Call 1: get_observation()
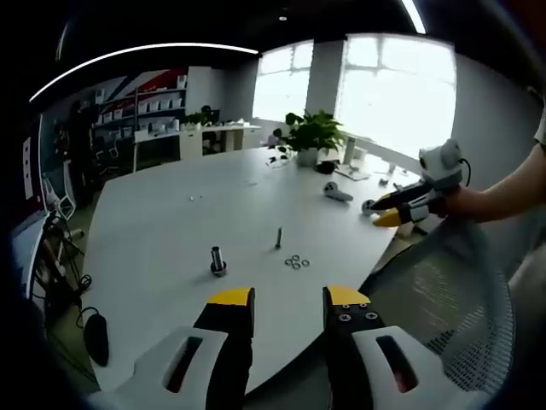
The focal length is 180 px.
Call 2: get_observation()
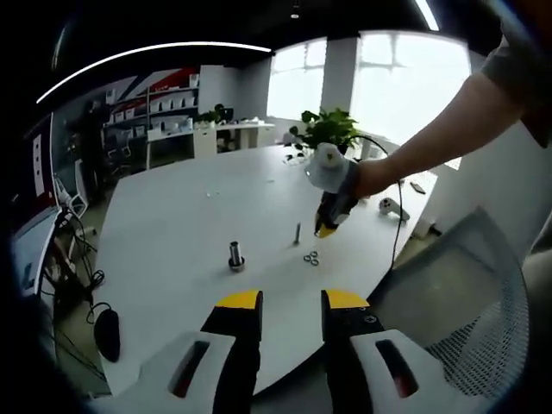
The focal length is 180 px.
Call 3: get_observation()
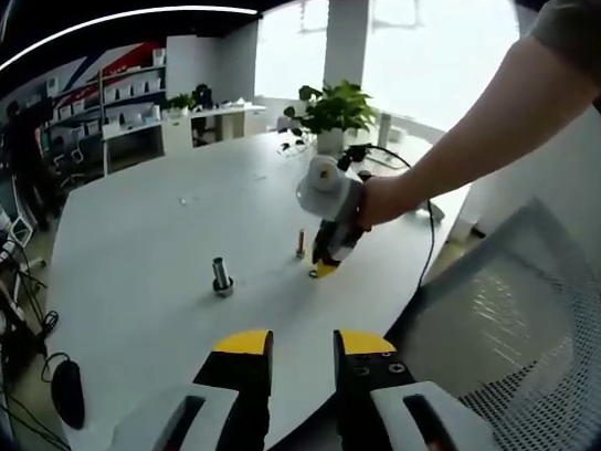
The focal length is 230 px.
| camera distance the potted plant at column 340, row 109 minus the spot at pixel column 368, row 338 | 83.6 cm |
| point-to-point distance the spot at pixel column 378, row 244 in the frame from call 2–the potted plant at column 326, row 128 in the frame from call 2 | 73.2 cm |
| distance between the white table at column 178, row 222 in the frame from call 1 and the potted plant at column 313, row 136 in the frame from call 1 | 81.5 cm |
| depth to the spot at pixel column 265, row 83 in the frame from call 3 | 386.0 cm |
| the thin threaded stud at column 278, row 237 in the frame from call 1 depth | 41.5 cm |
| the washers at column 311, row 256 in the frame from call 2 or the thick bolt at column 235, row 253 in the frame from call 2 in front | the thick bolt |
